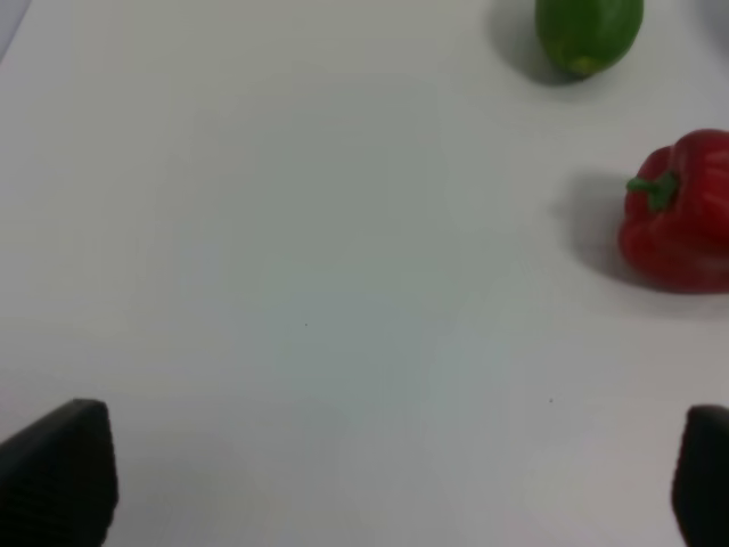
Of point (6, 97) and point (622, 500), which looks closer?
point (622, 500)

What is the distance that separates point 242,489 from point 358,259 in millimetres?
143

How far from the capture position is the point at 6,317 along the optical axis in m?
0.377

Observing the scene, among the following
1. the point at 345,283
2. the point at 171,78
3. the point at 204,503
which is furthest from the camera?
the point at 171,78

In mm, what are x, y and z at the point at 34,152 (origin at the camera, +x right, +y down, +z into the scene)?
(-206, -77, 427)

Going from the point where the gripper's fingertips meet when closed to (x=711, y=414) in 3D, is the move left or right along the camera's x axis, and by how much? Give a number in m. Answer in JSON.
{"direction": "right", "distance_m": 0.052}

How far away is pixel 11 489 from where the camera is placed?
9.3cm

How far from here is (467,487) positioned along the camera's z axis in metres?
0.347

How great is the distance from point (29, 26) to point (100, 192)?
5.90 inches

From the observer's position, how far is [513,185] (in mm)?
434

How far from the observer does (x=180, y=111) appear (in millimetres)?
447

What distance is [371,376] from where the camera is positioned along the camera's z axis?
37.3 centimetres

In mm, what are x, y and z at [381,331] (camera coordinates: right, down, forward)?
(6, 30, 385)

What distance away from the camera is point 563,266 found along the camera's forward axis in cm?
40.9

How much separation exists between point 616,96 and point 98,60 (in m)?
0.347

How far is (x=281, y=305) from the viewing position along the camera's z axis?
1.277 feet

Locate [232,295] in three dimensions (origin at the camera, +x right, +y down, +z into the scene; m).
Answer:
(-0.078, 0.010, 0.391)

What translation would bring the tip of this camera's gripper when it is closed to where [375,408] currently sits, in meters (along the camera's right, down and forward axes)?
(-0.001, 0.039, 0.241)

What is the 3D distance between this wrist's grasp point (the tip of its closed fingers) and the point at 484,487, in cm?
24.2

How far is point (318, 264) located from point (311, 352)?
5.4 centimetres

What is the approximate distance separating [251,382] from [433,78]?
24.2 centimetres

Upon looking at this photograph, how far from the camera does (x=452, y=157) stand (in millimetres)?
441

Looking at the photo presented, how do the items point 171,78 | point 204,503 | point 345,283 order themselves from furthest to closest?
point 171,78 → point 345,283 → point 204,503

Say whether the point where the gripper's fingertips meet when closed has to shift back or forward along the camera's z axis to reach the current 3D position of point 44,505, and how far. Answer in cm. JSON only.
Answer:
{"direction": "back", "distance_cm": 2.2}

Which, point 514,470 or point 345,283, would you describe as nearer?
point 514,470

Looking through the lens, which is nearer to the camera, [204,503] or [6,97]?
[204,503]

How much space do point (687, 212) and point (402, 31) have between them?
247 mm
